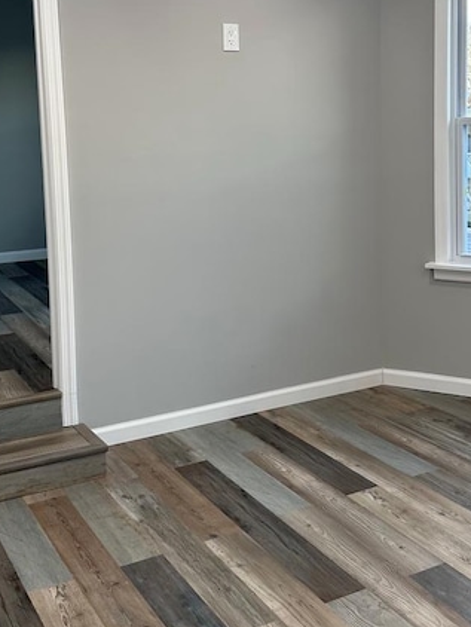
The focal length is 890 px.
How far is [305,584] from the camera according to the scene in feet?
8.98

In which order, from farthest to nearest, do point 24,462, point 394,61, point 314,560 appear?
1. point 394,61
2. point 24,462
3. point 314,560

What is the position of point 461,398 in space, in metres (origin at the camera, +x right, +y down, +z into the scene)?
(1.07, 0.40, 4.22)

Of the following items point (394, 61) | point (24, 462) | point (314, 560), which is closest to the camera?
point (314, 560)

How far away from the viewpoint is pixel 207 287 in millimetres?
4007

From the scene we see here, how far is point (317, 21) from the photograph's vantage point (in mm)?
3988

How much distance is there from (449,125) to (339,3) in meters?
0.77

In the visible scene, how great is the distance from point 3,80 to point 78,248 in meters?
3.66

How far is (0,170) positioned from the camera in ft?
23.0

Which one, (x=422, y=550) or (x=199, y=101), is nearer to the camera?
(x=422, y=550)

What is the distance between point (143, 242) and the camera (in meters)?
3.84

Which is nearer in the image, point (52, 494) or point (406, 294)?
point (52, 494)

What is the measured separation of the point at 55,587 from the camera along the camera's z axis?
281cm

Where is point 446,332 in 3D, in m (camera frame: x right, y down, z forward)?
(1.01, 0.09, 4.25)

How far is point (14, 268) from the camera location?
272 inches

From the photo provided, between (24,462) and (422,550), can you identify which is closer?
(422,550)

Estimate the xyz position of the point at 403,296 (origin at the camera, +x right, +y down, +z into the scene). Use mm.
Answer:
(824, -84, 4350)

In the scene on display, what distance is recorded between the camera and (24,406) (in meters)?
3.72

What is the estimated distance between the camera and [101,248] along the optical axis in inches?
148

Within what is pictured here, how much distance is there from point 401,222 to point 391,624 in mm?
2210

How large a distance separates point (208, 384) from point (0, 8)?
161 inches

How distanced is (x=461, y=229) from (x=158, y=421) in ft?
5.38

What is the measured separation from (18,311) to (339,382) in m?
2.11
